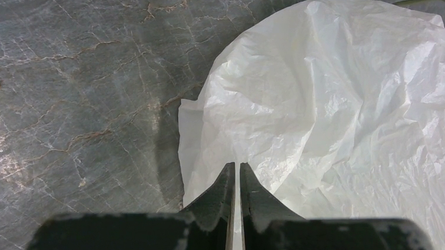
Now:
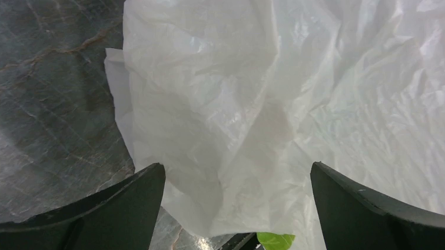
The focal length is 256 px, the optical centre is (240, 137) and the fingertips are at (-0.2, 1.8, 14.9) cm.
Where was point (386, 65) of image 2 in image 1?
[396, 138]
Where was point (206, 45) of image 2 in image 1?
[262, 109]
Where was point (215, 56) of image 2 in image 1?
[267, 118]
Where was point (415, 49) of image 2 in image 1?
[419, 130]
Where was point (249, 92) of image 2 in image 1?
[291, 148]
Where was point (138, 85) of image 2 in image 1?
[211, 133]
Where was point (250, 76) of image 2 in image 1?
[293, 137]
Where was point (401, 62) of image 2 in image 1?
[408, 137]
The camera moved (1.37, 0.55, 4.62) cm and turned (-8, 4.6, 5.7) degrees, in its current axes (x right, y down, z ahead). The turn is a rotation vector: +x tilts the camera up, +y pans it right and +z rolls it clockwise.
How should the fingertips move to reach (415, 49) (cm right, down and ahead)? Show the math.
Same point in image 1: (419, 130)
Lens distortion: small
Corrected for the turn = (419, 130) rotated by (8, -4.6, -5.7) degrees = (390, 79)
Parallax in y = 79 − 49 = 30 px
Pixels from centre = 79 − 137 = -58 px
Depth = (focal length × move down − pixels from centre × move ahead) ÷ parallax = (256 × 0.55 − (-58) × 4.62) ÷ 30 = (140.8 − (-267.96)) ÷ 30 = 408.76 ÷ 30 = 13.6 cm
Right of the camera = (x − centre x) × depth ÷ focal length = (415 − 240) × 13.6 ÷ 256 = 9.3 cm
Down from the camera = (y − centre y) × depth ÷ focal length = (49 − 137) × 13.6 ÷ 256 = -4.7 cm
Offset = (right, down, depth) − fingertips = (9.3, -4.7, 13.6) − (-0.2, 1.8, 14.9) = (9.5, -6.5, -1.3) cm
If I closed now, would that point be between the fingertips? no
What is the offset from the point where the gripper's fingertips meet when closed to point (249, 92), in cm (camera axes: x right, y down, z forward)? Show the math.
Same point in image 1: (291, 148)
Lens distortion: small, but the shift is too small to rely on once the turn is undone
Depth by eye ≈ 13.6 cm
Right of the camera = (x − centre x) × depth ÷ focal length = (249 − 240) × 13.6 ÷ 256 = 0.5 cm
Down from the camera = (y − centre y) × depth ÷ focal length = (92 − 137) × 13.6 ÷ 256 = -2.4 cm
Offset = (right, down, depth) − fingertips = (0.5, -2.4, 13.6) − (-0.2, 1.8, 14.9) = (0.7, -4.2, -1.3) cm
If I closed now, would that point be between the fingertips? no
